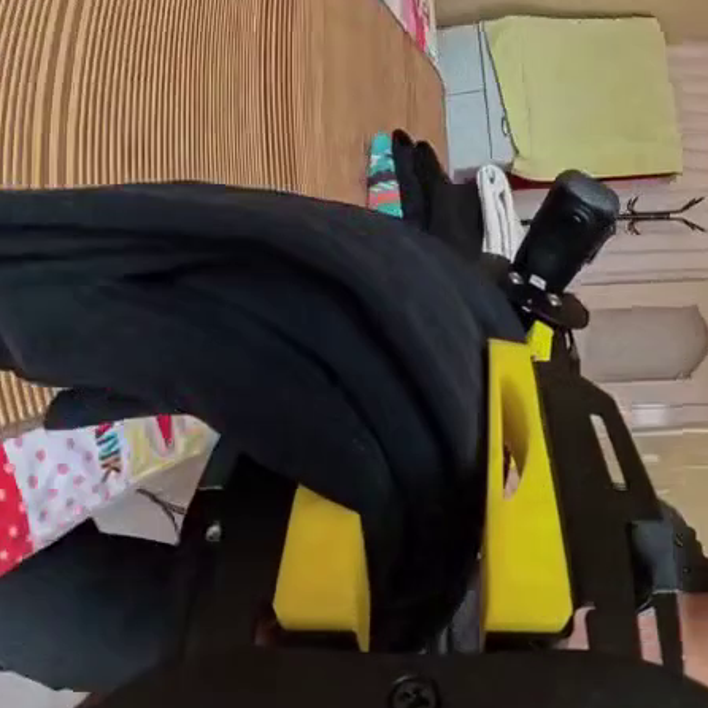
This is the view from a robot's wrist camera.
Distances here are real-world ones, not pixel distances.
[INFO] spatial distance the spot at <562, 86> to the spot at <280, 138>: 7.8ft.
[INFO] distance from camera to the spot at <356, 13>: 3.0ft.
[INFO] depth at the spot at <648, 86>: 6.7ft.
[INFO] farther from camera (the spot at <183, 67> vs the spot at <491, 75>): The spot at <491, 75>.
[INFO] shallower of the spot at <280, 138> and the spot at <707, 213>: The spot at <280, 138>.
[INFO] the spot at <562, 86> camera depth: 7.2ft.
